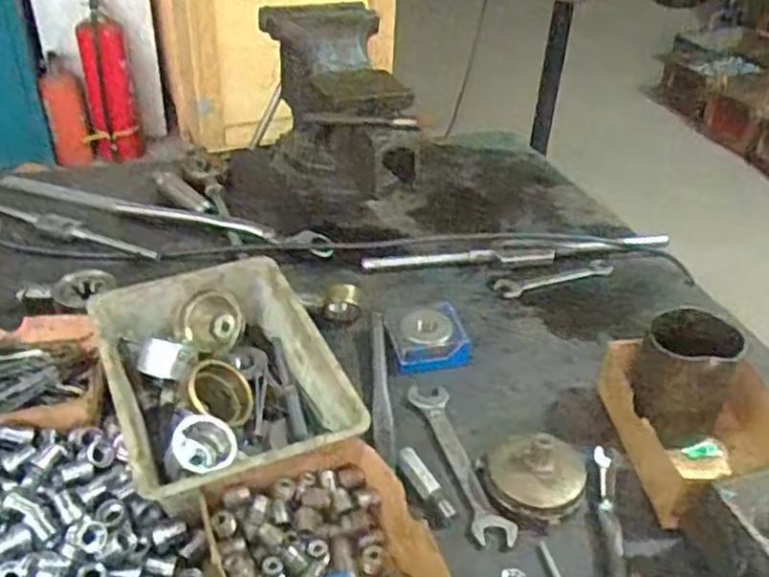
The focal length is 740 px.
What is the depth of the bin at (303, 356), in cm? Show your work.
Edge pixels: (134, 482), (357, 391)
Real size across the line of sight ≈ 20.6 cm
Size in the image = √((357 - 134)² + (482 - 391)²) = 241 px
Distance from the camera = focal length × real size / size in the image = 740 × 20.6 / 241 = 63.3 cm
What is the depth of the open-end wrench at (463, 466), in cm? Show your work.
Edge pixels: (428, 394), (508, 548)
Real size across the line of sight ≈ 14.5 cm
Size in the image = √((508 - 428)² + (548 - 394)²) = 174 px
Distance from the camera = focal length × real size / size in the image = 740 × 14.5 / 174 = 61.7 cm
